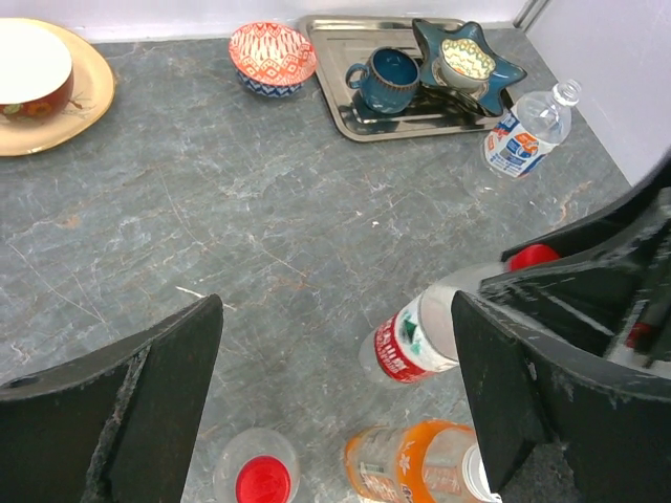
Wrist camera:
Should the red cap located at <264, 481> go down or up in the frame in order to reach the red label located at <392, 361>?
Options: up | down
up
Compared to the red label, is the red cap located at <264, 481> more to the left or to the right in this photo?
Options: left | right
left
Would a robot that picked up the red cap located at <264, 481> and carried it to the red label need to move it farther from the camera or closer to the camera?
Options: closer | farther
farther
